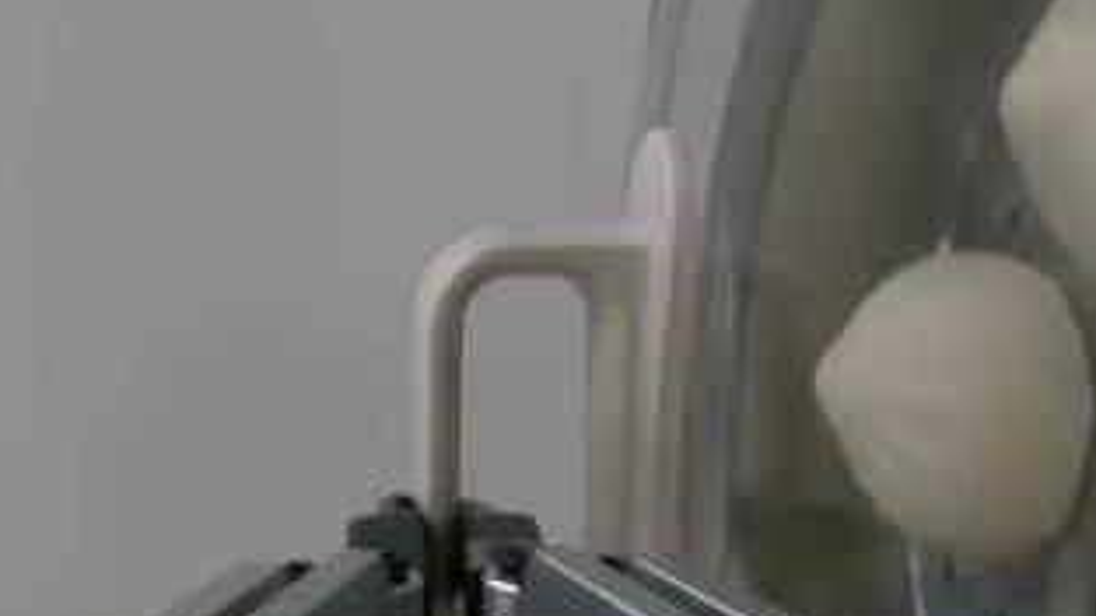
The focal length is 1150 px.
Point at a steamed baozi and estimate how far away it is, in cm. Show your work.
Pixel: (954, 376)
Edges: (900, 271), (1034, 541)
Apparent size = sqrt((1034 - 900)^2 + (541 - 271)^2) = 301 px
Actual size: about 7.2 cm
Depth = focal length * actual size / apparent size = 1150 * 7.2 / 301 = 27.5 cm
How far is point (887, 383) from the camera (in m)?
0.282
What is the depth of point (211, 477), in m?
0.546
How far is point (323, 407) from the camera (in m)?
0.540
